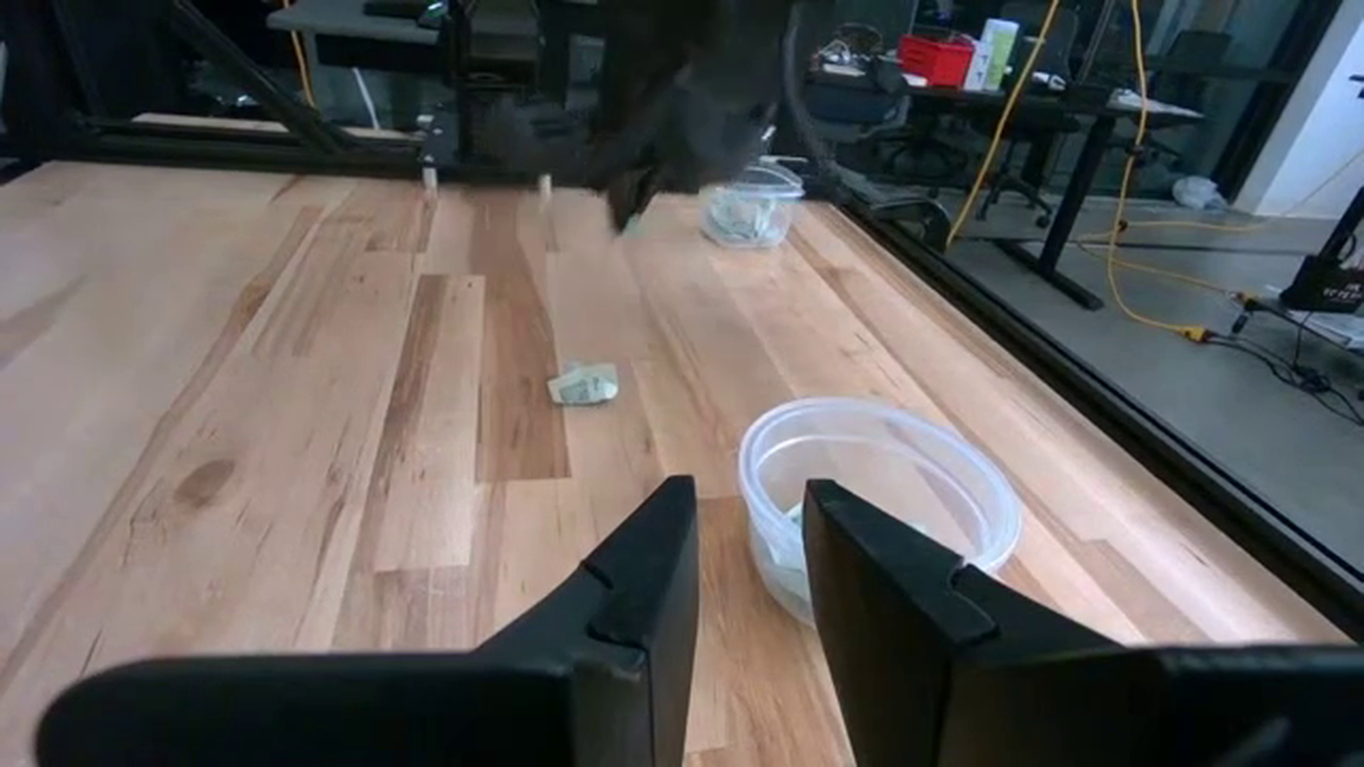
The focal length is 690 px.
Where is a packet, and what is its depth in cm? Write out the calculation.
Location: (580, 386)
Edge pixels: (548, 387), (616, 382)
Apparent span = √((616 − 548)² + (387 − 382)²) = 68 px
Real span ≈ 4.0 cm
Depth = focal length × real span ÷ apparent span = 690 × 4.0 ÷ 68 = 40.6 cm
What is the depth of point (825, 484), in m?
0.104
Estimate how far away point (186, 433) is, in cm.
33.1
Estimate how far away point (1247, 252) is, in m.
3.799
